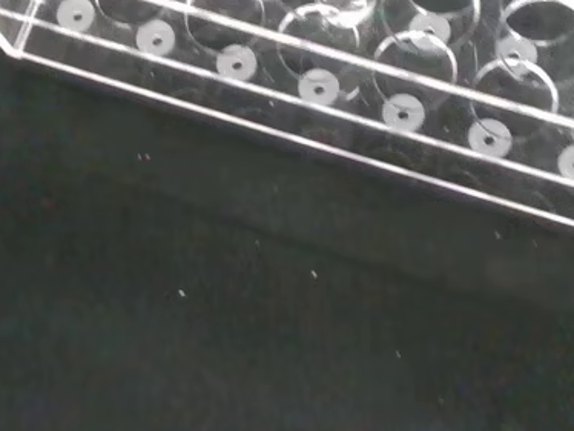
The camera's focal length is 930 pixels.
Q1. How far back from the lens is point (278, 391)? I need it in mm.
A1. About 242 millimetres

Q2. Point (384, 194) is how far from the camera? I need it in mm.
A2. About 253 millimetres

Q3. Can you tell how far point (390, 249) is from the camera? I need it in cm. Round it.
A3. About 25 centimetres

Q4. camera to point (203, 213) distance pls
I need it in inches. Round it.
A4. About 10 inches

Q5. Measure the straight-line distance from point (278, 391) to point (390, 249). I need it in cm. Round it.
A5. About 5 centimetres

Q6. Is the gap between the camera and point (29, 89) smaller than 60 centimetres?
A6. Yes

